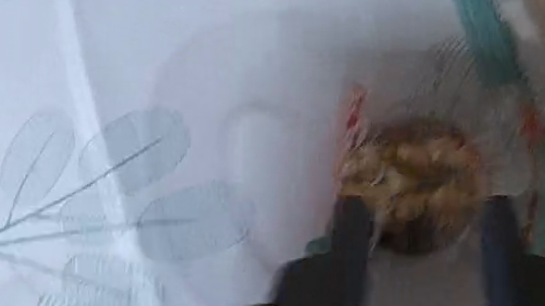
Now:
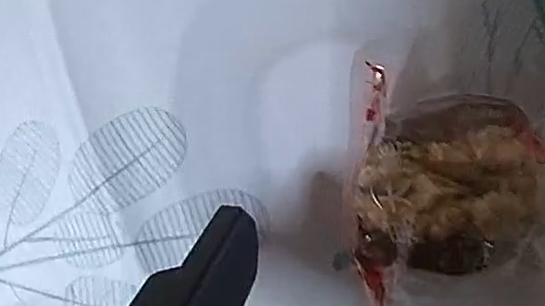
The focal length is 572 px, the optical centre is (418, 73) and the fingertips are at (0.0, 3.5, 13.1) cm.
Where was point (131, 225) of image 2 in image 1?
[134, 208]
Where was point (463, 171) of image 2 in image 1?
[422, 169]
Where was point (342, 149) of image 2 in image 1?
[323, 152]
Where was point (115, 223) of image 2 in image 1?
[119, 206]
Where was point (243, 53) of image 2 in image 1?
[244, 71]
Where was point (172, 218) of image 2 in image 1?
[172, 204]
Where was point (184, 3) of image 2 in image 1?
[195, 23]
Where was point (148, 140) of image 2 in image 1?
[155, 136]
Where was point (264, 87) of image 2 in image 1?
[259, 101]
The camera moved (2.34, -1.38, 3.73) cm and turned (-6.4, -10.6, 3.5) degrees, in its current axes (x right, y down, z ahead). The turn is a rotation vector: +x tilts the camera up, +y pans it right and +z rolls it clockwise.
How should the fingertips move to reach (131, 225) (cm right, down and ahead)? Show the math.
In image 1: (134, 208)
Lens distortion: noticeable, but triangulation still works here
Corrected for the turn = (134, 208) rotated by (6.4, 10.6, -3.5) degrees = (266, 148)
Disparity in x = 266 - 131 = 135 px
Pixels from centre = 266 - 418 = -152 px
Depth = (focal length * move right - pixels from centre * move ahead) / disparity = (572 * 2.34 - (-152) * 3.73) / 135 = (1338.48 - (-566.96)) / 135 = 1905.44 / 135 = 14.1 cm
Right of the camera: about -8.0 cm
Down from the camera: about 4.2 cm
Offset = (right, down, depth) - fingertips = (-8.0, 4.2, 14.1) - (0.0, 3.5, 13.1) = (-8.0, 0.7, 1.0) cm
Between the fingers? no
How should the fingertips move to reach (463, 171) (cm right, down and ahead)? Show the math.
In image 1: (422, 169)
Lens distortion: small
Corrected for the turn = (422, 169) rotated by (6.4, 10.6, -3.5) degrees = (533, 102)
Disparity in x = 533 - 463 = 70 px
Pixels from centre = 533 - 418 = 115 px
Depth = (focal length * move right - pixels from centre * move ahead) / disparity = (572 * 2.34 - 115 * 3.73) / 70 = (1338.48 - 428.95) / 70 = 909.53 / 70 = 13.0 cm
Right of the camera = (x - centre x) * depth / focal length = (463 - 418) * 13.0 / 572 = 1.0 cm
Down from the camera = (y - centre y) * depth / focal length = (171 - 73) * 13.0 / 572 = 2.2 cm
Offset = (right, down, depth) - fingertips = (1.0, 2.2, 13.0) - (0.0, 3.5, 13.1) = (1.0, -1.3, -0.1) cm
Between the fingers? maybe
